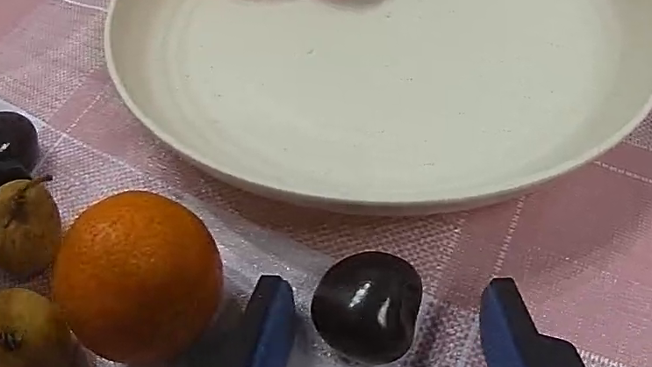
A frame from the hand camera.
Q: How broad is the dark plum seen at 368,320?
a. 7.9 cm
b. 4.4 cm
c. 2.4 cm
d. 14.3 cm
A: c.
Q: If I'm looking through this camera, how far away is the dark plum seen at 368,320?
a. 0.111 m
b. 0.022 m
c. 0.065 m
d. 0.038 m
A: a.
